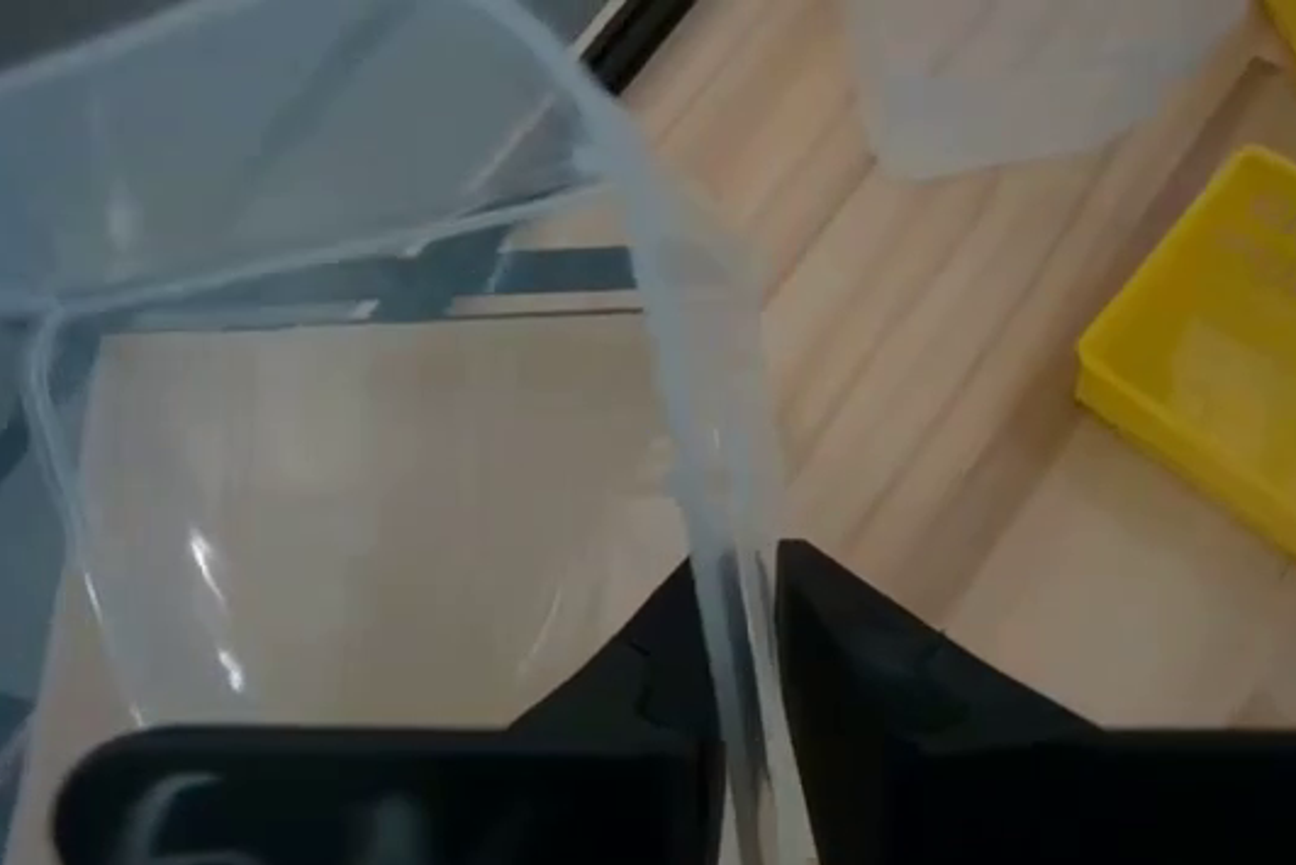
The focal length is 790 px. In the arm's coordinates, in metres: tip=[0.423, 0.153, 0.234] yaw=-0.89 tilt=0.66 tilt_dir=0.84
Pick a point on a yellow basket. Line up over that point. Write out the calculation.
Yellow basket: pixel (1277, 344)
Spot straight below the gripper: (791, 655)
Offset right in the image ≈ 0.213 m
Offset up in the image ≈ 0.126 m
Image right, in the arm's axes = (cos(yaw), sin(yaw)) = (cos(-0.89), sin(-0.89)) = (0.629, -0.777)
Image up, in the arm's axes = (-sin(yaw), cos(yaw)) = (0.777, 0.629)
Move = offset right · image right + offset up · image up = 0.213 · (0.629, -0.777) + 0.126 · (0.777, 0.629) = (0.232, -0.086) m
New position = tip + move = (0.423, 0.153) + (0.232, -0.086) = (0.655, 0.067) m
Length of the move = √(0.232² + (-0.086)²) = 0.247 m
Lined up already (within 0.02 m)? 0.247 ≥ 0.02, so no
